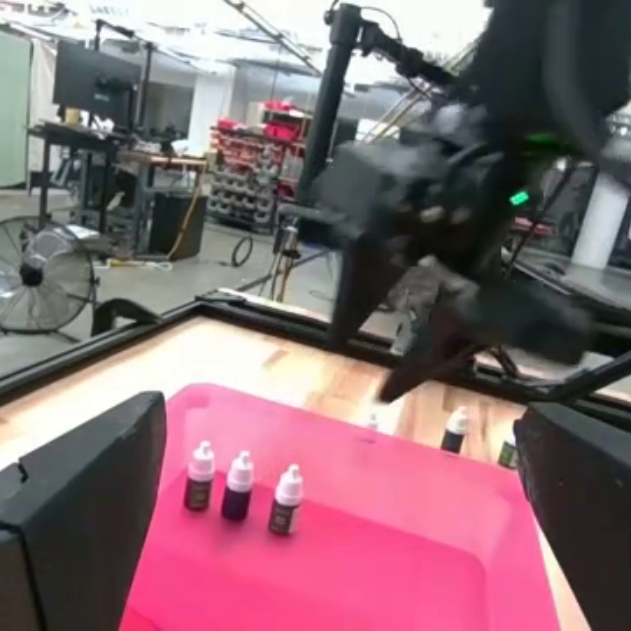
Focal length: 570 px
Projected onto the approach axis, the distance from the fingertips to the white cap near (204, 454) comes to 0.274 metres.
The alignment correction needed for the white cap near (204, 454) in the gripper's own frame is 0.081 metres to the left and 0.187 metres down.
